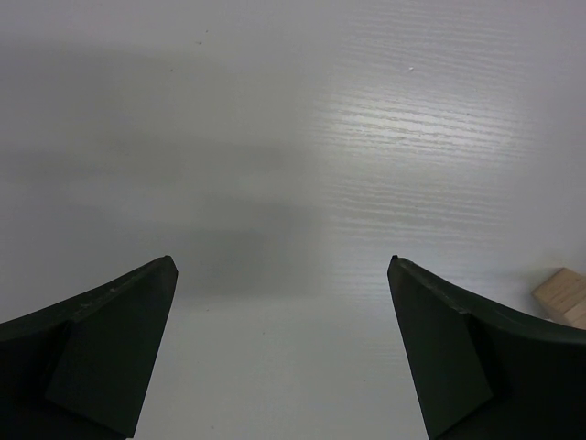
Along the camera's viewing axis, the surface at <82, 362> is 9 centimetres out.
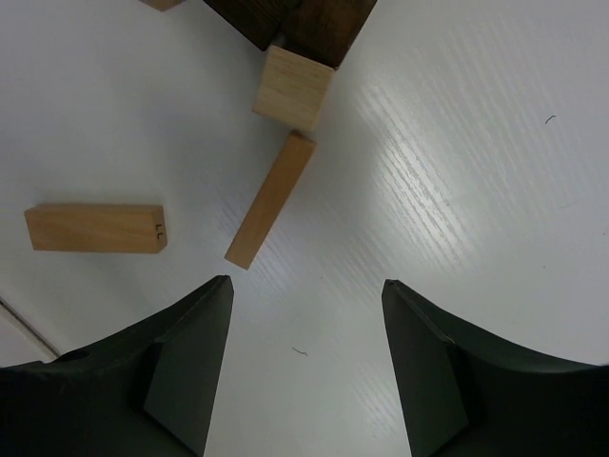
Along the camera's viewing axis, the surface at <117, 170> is 21 centimetres out.
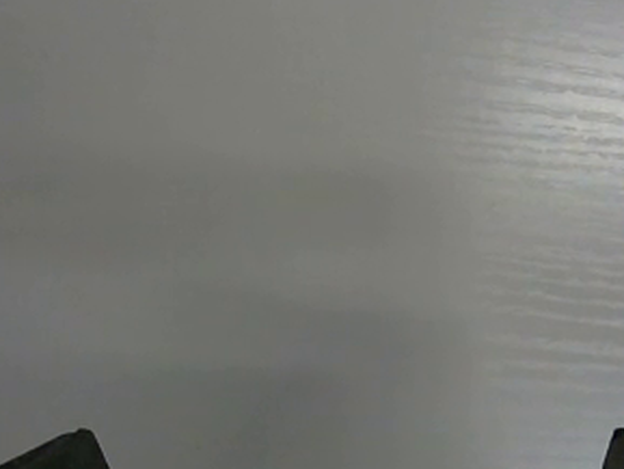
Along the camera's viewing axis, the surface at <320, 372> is 22 centimetres out.
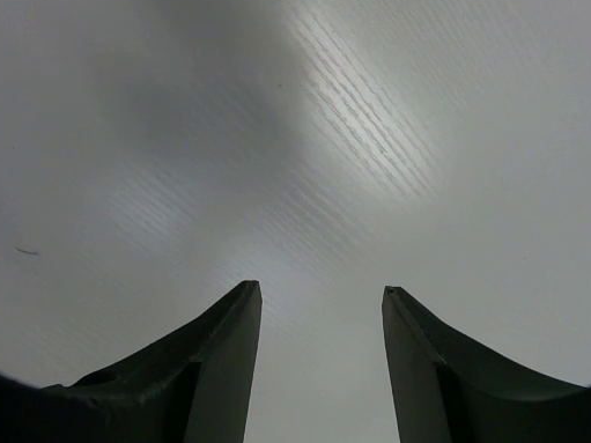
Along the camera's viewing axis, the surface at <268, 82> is 22 centimetres out.
